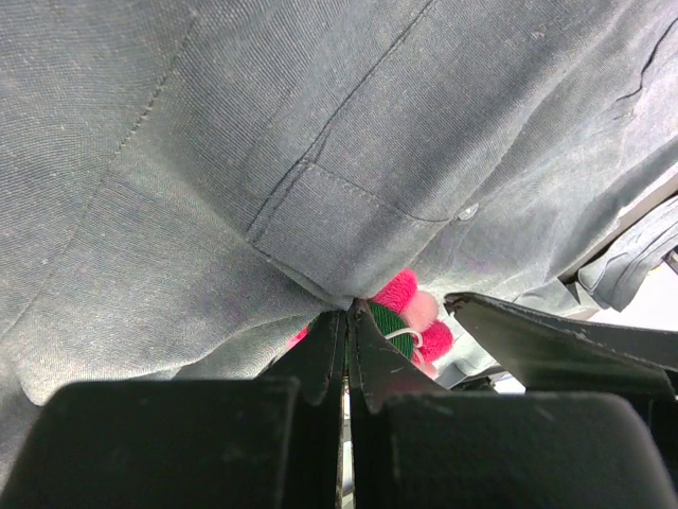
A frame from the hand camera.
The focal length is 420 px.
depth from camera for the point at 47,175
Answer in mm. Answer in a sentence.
It's 86 millimetres away.

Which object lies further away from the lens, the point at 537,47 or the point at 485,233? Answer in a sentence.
I'd go with the point at 485,233.

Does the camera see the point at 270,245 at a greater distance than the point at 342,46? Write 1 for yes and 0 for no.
1

